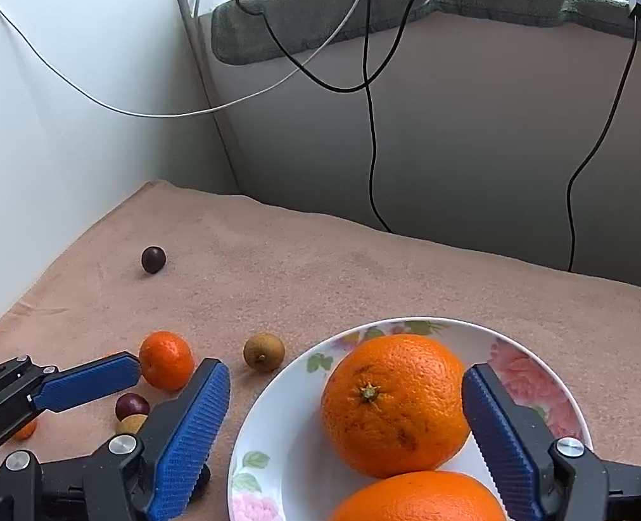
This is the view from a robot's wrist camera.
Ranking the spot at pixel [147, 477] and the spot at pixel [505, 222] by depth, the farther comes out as the spot at pixel [505, 222].
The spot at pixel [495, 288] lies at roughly 0.259 metres from the camera.
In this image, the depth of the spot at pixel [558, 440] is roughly 0.068 metres.
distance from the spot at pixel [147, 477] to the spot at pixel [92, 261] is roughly 0.392 metres
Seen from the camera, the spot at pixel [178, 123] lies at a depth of 0.505 metres.
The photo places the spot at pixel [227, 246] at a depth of 0.352 metres.
